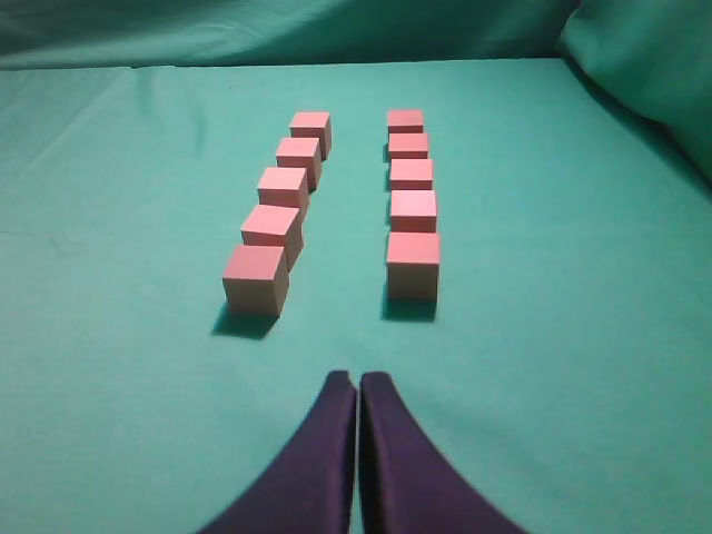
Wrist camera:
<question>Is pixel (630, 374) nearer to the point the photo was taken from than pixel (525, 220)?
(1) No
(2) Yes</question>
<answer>2</answer>
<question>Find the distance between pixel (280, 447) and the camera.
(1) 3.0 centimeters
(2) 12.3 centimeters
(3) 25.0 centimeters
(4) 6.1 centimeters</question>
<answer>3</answer>
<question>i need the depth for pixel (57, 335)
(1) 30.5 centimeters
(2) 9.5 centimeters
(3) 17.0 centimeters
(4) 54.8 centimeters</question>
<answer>1</answer>
